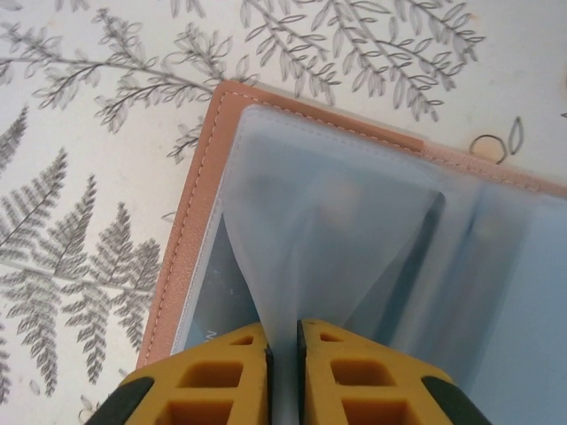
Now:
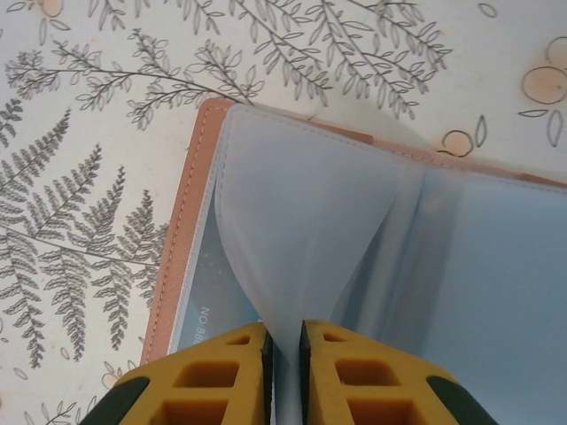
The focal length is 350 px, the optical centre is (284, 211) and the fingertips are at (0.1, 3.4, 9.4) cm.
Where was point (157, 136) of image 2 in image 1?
[131, 140]
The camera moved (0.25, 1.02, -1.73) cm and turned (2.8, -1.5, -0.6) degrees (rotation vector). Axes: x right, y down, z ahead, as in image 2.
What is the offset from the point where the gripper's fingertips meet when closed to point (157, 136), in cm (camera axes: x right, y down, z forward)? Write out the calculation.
Same point in image 1: (131, 140)
Lens distortion: small
With the camera's turn undone = (131, 140) rotated by (-2.8, 1.5, 0.6) degrees = (144, 157)
Shift in y = 157 - 136 = 21 px
Pixels from centre = 157 - 211 = -54 px
Depth = (focal length · move down - pixels from centre · move ahead) / shift = (350 · 1.02 - (-54) · (-1.73)) / 21 = (357 - 93.42) / 21 = 263.58 / 21 = 12.6 cm
Right of the camera = (x - centre x) · depth / focal length = (157 - 284) · 12.6 / 350 = -4.6 cm
Down from the camera = (y - centre y) · depth / focal length = (136 - 211) · 12.6 / 350 = -2.7 cm
From the fingertips = (right, down, depth) - fingertips = (-4.6, -2.7, 12.6) - (0.1, 3.4, 9.4) = (-4.7, -6.1, 3.2) cm
Is that point where the fingertips would close? no
